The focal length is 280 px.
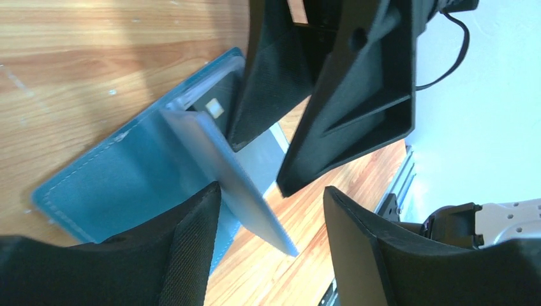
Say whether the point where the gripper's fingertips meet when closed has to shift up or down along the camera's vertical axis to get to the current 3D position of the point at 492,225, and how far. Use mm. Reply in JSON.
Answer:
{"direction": "down", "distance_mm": 61}

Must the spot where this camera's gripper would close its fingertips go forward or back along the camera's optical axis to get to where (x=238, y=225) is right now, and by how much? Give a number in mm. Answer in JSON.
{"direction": "forward", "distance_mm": 51}

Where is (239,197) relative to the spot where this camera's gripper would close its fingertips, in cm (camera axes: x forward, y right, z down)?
(0.6, -1.9, 0.5)

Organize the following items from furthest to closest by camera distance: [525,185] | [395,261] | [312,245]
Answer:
[525,185], [312,245], [395,261]

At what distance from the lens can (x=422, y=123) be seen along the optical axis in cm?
62.9

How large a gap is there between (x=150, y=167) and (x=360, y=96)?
0.118 m

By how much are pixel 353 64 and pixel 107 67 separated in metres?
0.123

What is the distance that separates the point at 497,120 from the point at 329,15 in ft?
1.870

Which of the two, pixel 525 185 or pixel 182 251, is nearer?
pixel 182 251

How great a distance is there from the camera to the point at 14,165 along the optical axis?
0.112 meters

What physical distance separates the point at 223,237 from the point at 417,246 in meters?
0.141

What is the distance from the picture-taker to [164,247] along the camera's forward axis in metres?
0.071

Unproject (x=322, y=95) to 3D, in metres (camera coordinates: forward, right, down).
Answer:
(0.126, 0.021, -0.028)

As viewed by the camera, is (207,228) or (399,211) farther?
(399,211)

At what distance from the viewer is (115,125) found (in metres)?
0.144

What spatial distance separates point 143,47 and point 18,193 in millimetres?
95

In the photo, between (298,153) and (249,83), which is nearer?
(298,153)

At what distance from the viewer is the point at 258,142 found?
203 millimetres

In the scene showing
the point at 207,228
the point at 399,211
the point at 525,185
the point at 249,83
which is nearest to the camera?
the point at 207,228

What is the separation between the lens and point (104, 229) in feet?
0.430

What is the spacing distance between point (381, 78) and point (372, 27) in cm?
4.0

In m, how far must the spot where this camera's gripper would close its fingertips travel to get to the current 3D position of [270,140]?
0.069

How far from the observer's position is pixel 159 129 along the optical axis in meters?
0.156

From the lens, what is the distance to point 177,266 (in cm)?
7.8

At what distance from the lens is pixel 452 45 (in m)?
0.536

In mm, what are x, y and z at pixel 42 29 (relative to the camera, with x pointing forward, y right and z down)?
(121, -104, -56)

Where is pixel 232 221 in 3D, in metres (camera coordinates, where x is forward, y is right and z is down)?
(0.194, -0.030, 0.046)
